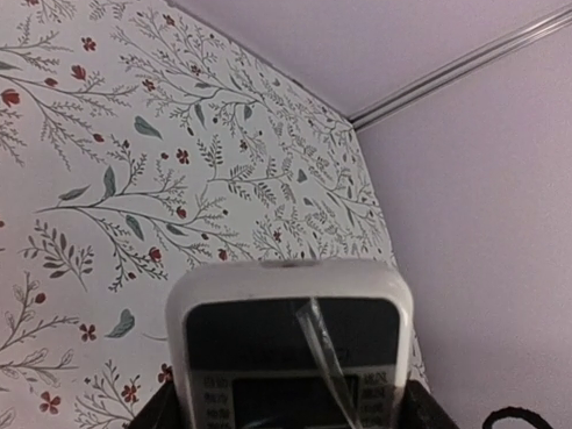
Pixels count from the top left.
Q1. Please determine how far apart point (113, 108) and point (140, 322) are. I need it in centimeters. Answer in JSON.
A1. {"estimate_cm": 18.2}

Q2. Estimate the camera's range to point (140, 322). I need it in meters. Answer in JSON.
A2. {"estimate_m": 0.265}

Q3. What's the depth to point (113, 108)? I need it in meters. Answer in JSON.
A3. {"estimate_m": 0.315}

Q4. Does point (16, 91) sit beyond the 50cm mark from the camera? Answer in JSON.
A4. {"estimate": false}

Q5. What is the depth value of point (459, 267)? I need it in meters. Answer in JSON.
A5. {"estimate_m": 0.709}

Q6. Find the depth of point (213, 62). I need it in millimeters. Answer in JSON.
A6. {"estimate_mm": 474}

